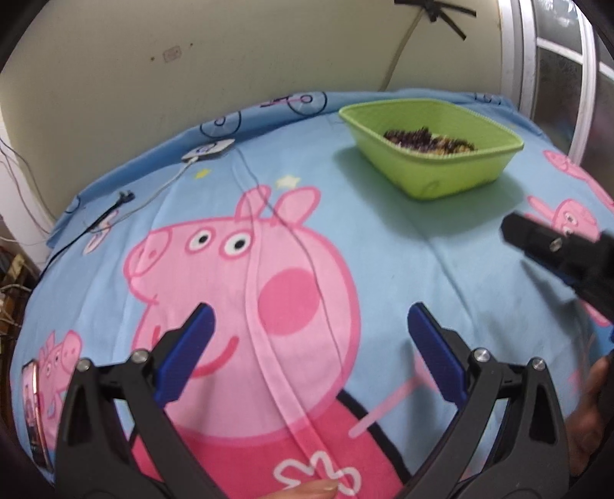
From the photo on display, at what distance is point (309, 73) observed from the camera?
0.339 metres

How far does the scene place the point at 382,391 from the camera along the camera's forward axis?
0.327 feet

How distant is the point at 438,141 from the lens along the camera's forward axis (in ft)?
0.752

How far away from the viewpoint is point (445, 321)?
115 mm

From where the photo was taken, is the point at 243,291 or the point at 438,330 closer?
the point at 438,330

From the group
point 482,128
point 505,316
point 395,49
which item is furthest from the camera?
point 395,49

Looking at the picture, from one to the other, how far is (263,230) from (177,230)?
10.3 centimetres

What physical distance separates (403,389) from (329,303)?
6.8cm

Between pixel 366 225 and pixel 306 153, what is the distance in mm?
153

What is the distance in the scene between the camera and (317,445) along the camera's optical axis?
85 mm

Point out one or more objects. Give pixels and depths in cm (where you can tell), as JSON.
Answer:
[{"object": "phone", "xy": [35, 415]}, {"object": "thin cord", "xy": [302, 246]}, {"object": "cartoon-pig bedsheet", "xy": [403, 269], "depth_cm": 14.6}, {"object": "black plug", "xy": [123, 200], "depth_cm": 31.4}, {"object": "lime-green plastic tub", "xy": [453, 175], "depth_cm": 15.8}]

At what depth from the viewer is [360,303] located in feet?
0.448

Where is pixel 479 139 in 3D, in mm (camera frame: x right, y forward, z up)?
(207, 214, 127)

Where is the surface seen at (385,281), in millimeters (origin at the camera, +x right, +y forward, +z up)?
(48, 143, -23)

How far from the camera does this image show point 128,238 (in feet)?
0.758

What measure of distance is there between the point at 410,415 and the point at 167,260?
0.731 feet

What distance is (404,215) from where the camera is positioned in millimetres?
180

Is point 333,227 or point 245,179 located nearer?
point 333,227
